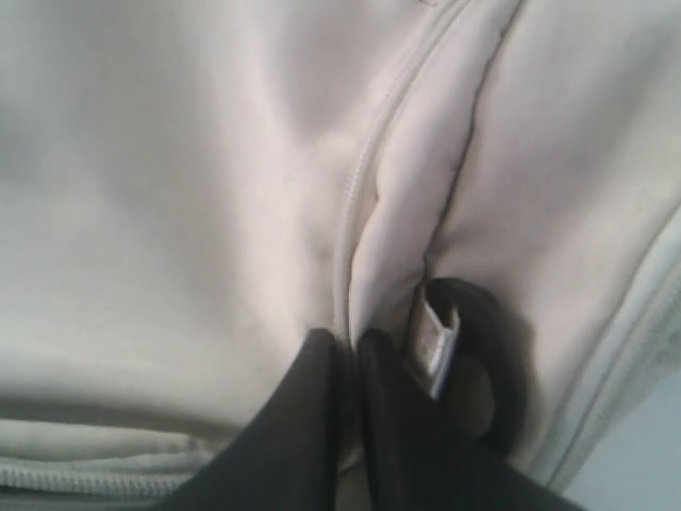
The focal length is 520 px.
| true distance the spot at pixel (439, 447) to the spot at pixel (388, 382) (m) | 0.02 |
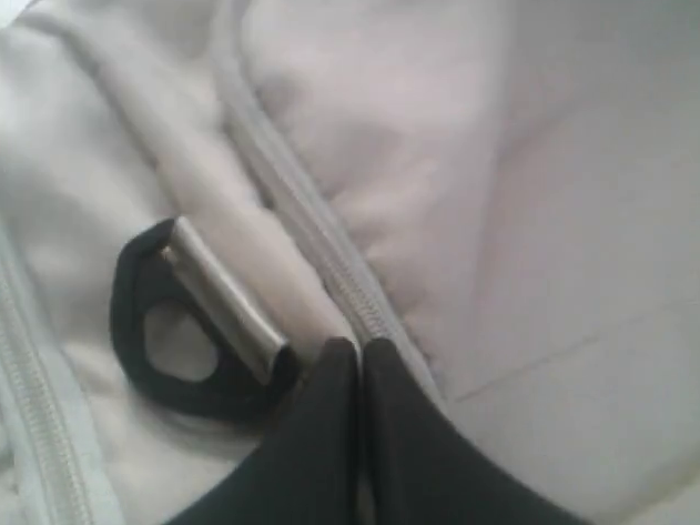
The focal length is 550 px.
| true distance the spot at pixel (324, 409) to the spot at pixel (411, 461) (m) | 0.02 |
